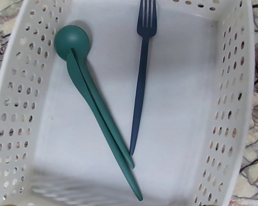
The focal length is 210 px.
In this photo, of the white basket @ (230, 66) and the spot at (249, 140), the one closer to the camera is the white basket @ (230, 66).
The spot at (193, 162) appears at a camera distance of 214 millimeters.
With the spot at (237, 16) set to zero depth, the spot at (139, 128) sits at 55 millimeters.
The spot at (237, 90) has a depth from the camera of 160 millimeters.
